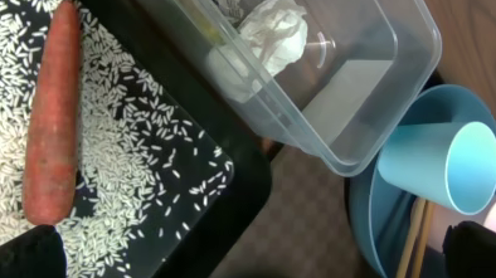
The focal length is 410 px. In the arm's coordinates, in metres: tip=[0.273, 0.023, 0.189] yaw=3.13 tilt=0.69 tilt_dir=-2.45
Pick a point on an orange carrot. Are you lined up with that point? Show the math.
Orange carrot: pixel (52, 161)
Going straight down, the gripper lands at: (87, 143)
Error right in the image ≈ -0.023 m
Error up in the image ≈ -0.005 m
Image right, in the arm's axes = (cos(yaw), sin(yaw)) = (cos(3.13), sin(3.13)) = (-1.000, 0.012)
Image up, in the arm's axes = (-sin(yaw), cos(yaw)) = (-0.012, -1.000)
Move = error right × image right + error up × image up = -0.023 × (-1.000, 0.012) + (-0.005) × (-0.012, -1.000) = (0.023, 0.005) m
Goal = tip + move = (0.273, 0.023) + (0.023, 0.005) = (0.296, 0.028) m
Length of the move = √(0.023² + 0.005²) = 0.024 m
Lined up (within 0.02 m)? 0.024 ≥ 0.02, so no
